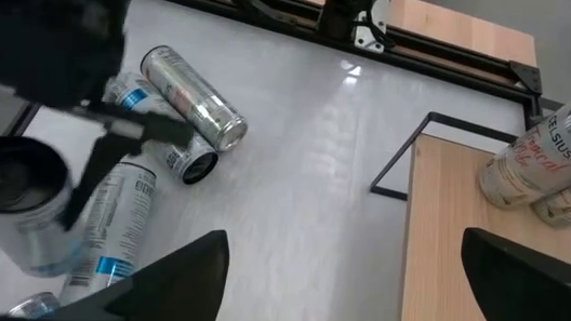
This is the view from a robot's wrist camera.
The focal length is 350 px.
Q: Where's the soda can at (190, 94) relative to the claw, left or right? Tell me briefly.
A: Going by the photo, left.
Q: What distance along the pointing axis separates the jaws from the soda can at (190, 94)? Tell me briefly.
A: 361 millimetres along the approach axis.
